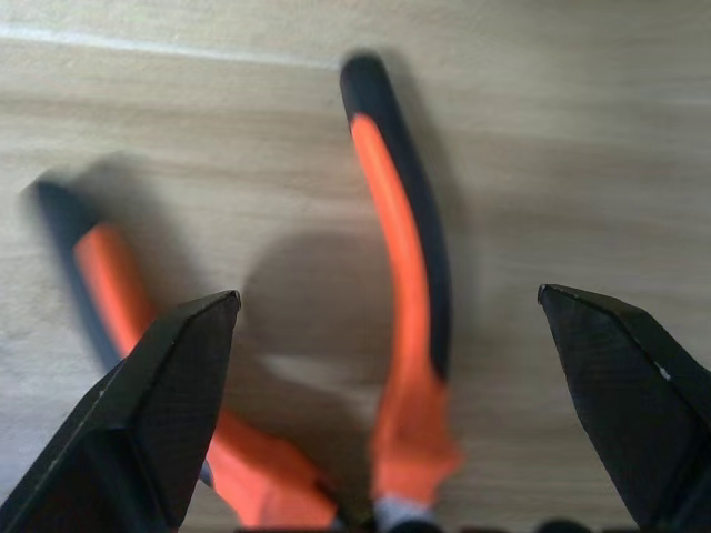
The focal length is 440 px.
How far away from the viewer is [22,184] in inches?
4.27

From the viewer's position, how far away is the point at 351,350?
11.4cm

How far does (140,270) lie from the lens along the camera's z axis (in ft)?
0.36

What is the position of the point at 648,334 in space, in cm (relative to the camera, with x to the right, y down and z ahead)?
(5.0, 1.1, 7.2)

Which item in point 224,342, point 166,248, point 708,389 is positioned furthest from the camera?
point 166,248

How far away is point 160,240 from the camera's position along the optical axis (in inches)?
4.40

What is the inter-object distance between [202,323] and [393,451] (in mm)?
51

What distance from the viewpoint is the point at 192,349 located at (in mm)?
76

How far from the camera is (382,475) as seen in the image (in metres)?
0.10

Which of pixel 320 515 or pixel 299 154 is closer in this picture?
pixel 320 515

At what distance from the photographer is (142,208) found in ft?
0.37

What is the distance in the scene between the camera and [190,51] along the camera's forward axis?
0.11m

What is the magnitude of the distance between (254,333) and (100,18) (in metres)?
0.09

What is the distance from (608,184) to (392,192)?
0.07 m

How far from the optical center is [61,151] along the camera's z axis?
0.360 feet

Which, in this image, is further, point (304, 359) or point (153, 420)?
point (304, 359)

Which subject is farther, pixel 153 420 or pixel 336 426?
pixel 336 426

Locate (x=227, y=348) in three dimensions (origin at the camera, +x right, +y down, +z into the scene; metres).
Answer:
(-0.025, 0.017, 0.090)

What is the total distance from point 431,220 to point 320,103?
0.04m

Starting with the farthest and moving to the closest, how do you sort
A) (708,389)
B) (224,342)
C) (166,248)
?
(166,248) > (224,342) > (708,389)

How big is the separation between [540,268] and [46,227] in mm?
127

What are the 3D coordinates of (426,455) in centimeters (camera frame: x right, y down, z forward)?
(1.7, 4.3, 9.9)

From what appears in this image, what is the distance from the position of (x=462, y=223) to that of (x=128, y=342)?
0.09m
